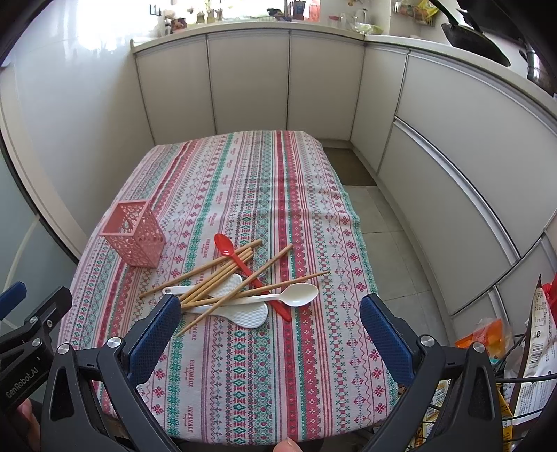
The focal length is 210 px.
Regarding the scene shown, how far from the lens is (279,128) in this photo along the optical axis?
3.614 ft

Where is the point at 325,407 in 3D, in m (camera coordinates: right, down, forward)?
(0.070, 0.226, 0.206)

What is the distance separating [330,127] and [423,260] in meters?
0.88

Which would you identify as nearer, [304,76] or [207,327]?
[207,327]

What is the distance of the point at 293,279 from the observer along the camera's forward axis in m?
0.32

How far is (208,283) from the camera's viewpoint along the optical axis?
31.5cm

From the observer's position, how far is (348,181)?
3.368 feet

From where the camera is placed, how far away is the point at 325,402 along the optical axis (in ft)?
0.69

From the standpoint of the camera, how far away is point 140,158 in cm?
92.8

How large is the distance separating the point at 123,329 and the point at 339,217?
445mm

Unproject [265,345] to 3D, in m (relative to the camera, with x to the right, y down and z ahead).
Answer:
(-0.010, 0.152, 0.267)

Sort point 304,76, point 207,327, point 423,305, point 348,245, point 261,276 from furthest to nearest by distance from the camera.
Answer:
point 304,76, point 423,305, point 348,245, point 261,276, point 207,327

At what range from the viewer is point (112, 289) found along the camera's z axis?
301 millimetres

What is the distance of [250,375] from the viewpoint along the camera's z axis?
0.24 meters

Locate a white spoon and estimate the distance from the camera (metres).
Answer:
(296, 295), 0.306 metres

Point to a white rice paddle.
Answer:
(249, 313)

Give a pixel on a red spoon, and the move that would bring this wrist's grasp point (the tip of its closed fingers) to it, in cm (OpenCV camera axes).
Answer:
(223, 244), offset (-8.3, -2.1, 22.5)

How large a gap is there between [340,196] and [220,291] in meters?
0.33

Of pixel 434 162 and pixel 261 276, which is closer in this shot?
pixel 261 276

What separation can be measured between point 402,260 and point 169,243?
0.79 metres
